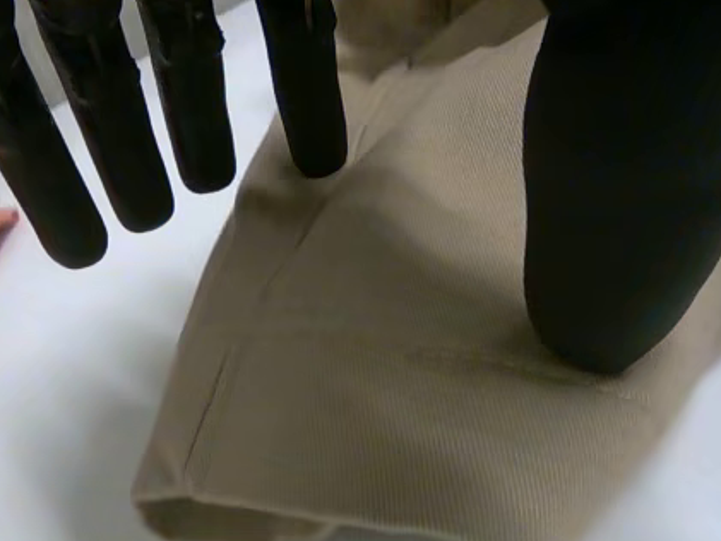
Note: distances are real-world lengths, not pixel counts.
The straight-line distance between the spot at pixel 5,319 and the spot at pixel 84,507 is 11.4 cm.
The spot at pixel 103,348 is at a depth of 21.6 cm.
The spot at pixel 84,507 appears at a camera distance of 16.2 cm.
The z-distance from the camera to the spot at pixel 107,315 is 23.1 cm.
